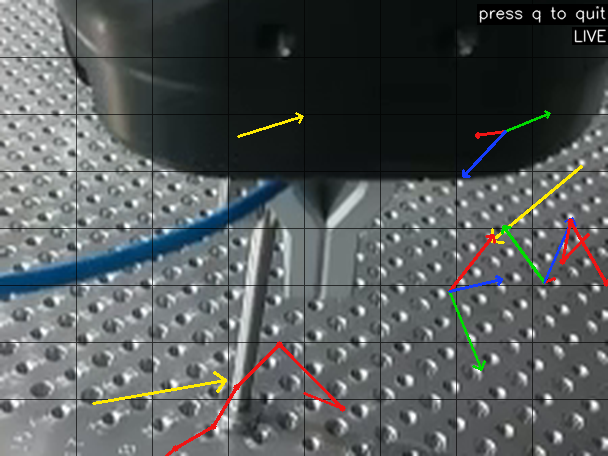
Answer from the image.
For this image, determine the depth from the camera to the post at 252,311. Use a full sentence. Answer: The z-distance from the camera to the post at 252,311 is 0.290 m.
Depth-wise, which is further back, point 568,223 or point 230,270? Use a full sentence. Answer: Of point 568,223 and point 230,270, the camera is farther from point 568,223.
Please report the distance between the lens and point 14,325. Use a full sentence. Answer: Point 14,325 sits 0.349 m from the camera.
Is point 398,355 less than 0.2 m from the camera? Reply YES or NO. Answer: NO
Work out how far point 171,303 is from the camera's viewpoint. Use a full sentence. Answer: Relative to the camera, point 171,303 sits at a depth of 0.377 m.
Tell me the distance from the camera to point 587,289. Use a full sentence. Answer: Point 587,289 is at a depth of 0.422 m.
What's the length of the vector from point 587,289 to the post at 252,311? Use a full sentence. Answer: The straight-line distance between point 587,289 and the post at 252,311 is 0.208 m.
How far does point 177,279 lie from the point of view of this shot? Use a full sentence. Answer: The distance from the camera to point 177,279 is 0.388 m.
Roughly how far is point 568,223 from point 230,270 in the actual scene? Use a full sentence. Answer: The 3D distance between point 568,223 and point 230,270 comes to 0.197 m.
